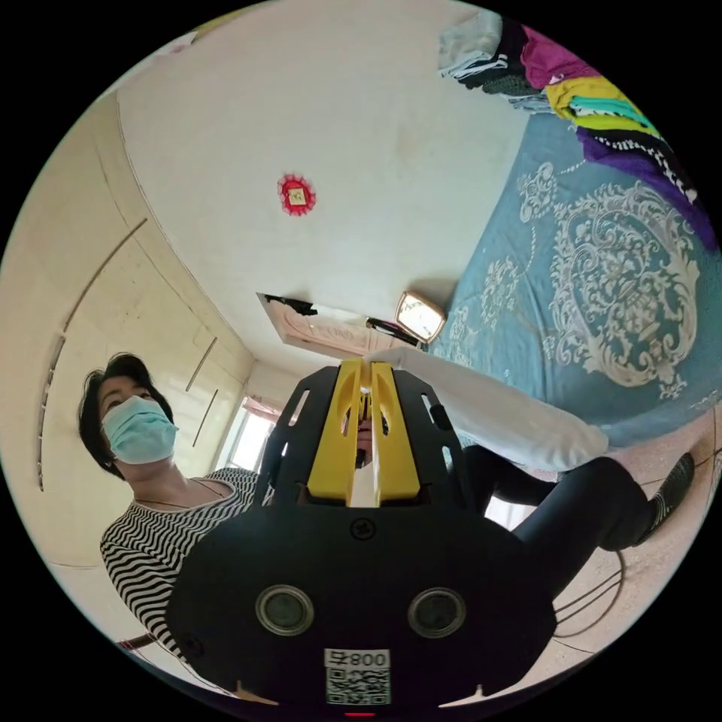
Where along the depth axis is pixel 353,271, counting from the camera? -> about 1639 mm
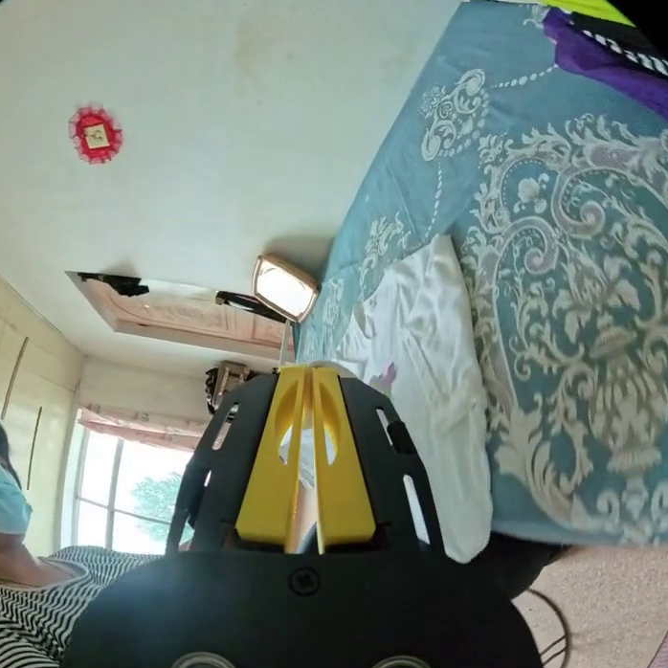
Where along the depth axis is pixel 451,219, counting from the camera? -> about 462 mm
